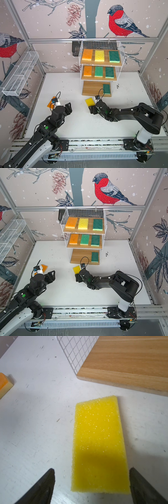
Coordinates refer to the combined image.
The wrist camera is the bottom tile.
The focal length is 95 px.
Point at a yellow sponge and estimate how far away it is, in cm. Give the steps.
Position in the image: (99, 443)
Opposite edges: (73, 443), (124, 444)
Span in pixels = √((124 - 73)² + (444 - 443)²) = 51 px
Physical span ≈ 6.5 cm
Distance = focal length · physical span / span in pixels = 95 · 6.5 / 51 = 12.1 cm
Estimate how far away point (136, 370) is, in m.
0.149
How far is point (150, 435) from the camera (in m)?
0.124
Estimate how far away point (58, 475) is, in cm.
14.2
